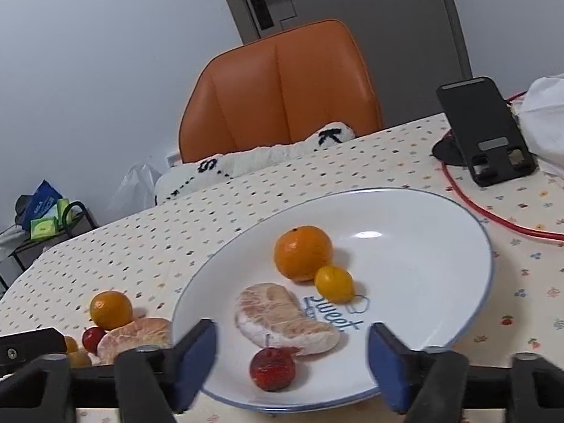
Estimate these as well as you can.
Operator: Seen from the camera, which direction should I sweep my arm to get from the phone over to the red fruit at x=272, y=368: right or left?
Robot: left
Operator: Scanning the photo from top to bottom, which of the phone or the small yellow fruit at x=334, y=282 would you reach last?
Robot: the small yellow fruit
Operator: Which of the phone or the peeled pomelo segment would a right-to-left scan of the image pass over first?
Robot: the phone
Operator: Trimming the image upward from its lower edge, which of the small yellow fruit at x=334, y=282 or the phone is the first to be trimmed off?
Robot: the small yellow fruit
